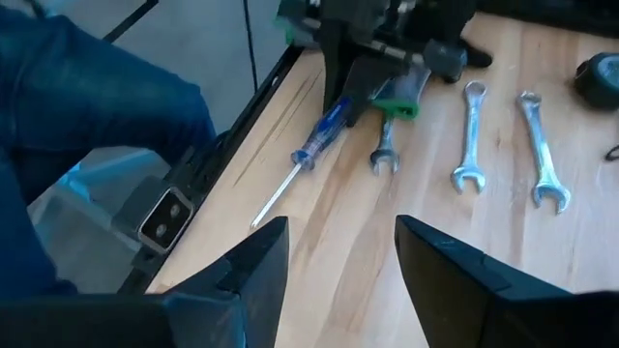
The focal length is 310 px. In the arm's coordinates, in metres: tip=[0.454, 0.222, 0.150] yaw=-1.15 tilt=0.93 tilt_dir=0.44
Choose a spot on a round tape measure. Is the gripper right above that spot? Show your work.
Round tape measure: at (596, 80)
Where the gripper would land: (334, 308)
Error right in the image: about 0.275 m
Error up in the image: about 0.211 m
Image right, in the arm's axes = (cos(yaw), sin(yaw)) = (cos(-1.15), sin(-1.15)) = (0.408, -0.913)
Image up, in the arm's axes = (-sin(yaw), cos(yaw)) = (0.913, 0.408)
Move = error right * image right + error up * image up = 0.275 * (0.408, -0.913) + 0.211 * (0.913, 0.408) = (0.305, -0.165) m
Target = tip + move = (0.454, 0.222) + (0.305, -0.165) = (0.759, 0.057) m
Length of the move = sqrt(0.305^2 + (-0.165)^2) = 0.347 m
Lined up (within 0.02 m)? 0.347 >= 0.02, so no
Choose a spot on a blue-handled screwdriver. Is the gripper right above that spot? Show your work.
Blue-handled screwdriver: at (330, 126)
Where the gripper would land: (334, 308)
Error right in the image: about 0.000 m
Error up in the image: about 0.159 m
Image right, in the arm's axes = (cos(yaw), sin(yaw)) = (cos(-1.15), sin(-1.15)) = (0.408, -0.913)
Image up, in the arm's axes = (-sin(yaw), cos(yaw)) = (0.913, 0.408)
Move = error right * image right + error up * image up = 0.000 * (0.408, -0.913) + 0.159 * (0.913, 0.408) = (0.145, 0.065) m
Target = tip + move = (0.454, 0.222) + (0.145, 0.065) = (0.599, 0.287) m
Length of the move = sqrt(0.145^2 + 0.065^2) = 0.159 m
Lined up (within 0.02 m)? 0.159 >= 0.02, so no
